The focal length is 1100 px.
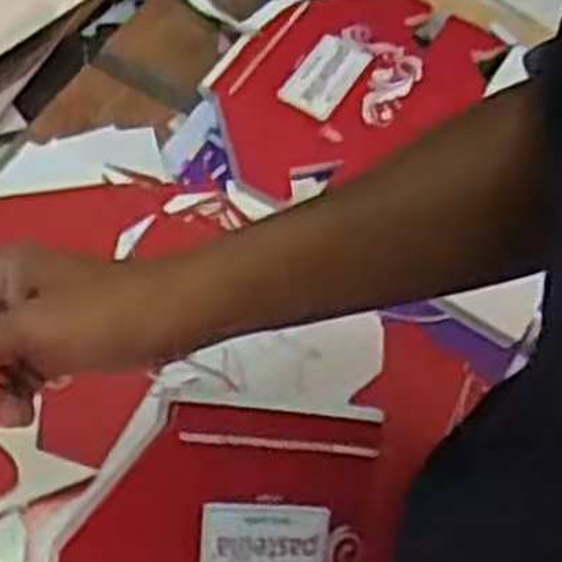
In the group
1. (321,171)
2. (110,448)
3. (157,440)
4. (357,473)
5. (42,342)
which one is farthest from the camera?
(321,171)

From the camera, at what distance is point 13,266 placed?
50.7 centimetres

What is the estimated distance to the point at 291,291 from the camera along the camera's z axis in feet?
1.736

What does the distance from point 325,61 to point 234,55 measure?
0.258 feet

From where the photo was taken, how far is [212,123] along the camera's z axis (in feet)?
2.993

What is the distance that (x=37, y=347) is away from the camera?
0.497 meters

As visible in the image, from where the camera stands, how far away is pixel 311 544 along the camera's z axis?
2.086 feet

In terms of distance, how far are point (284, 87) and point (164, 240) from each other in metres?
0.207

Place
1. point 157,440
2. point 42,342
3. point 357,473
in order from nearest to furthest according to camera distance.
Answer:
point 42,342 → point 157,440 → point 357,473

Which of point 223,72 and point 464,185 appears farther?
point 223,72

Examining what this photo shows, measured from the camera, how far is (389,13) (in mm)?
994

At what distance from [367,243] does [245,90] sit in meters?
0.432

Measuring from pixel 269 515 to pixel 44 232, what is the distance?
0.974 ft

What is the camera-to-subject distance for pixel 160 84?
0.934 metres

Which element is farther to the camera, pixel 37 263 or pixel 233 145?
pixel 233 145

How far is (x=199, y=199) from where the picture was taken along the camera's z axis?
83.0 cm

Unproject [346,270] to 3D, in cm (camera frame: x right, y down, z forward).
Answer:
(3.1, -0.5, 53.2)

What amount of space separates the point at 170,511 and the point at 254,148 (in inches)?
15.49

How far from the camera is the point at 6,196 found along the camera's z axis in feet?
2.686

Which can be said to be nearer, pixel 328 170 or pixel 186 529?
pixel 186 529

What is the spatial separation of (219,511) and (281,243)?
166 millimetres

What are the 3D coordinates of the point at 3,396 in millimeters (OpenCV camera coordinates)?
(-133, 55, 522)

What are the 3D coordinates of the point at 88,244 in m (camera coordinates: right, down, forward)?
(-0.141, -0.027, 0.798)
